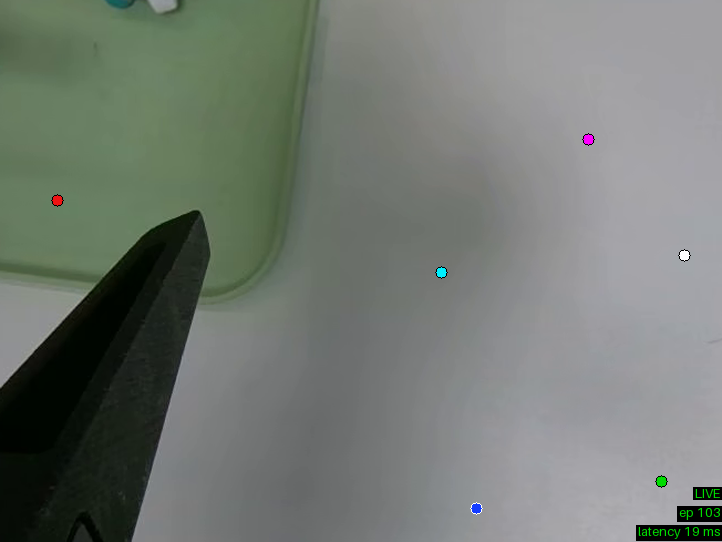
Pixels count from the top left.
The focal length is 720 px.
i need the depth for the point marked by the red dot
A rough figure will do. approx. 0.35 m
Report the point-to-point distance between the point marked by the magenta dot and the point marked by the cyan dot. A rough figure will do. approx. 0.09 m
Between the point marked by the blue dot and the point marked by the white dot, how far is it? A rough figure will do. approx. 0.14 m
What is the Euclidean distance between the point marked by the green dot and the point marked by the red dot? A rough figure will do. approx. 0.30 m
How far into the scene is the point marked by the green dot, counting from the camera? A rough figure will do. approx. 0.29 m
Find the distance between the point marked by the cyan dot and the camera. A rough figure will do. approx. 0.31 m
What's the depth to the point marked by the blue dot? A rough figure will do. approx. 0.30 m
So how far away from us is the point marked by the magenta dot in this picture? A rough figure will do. approx. 0.31 m
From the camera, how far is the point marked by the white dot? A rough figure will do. approx. 0.29 m
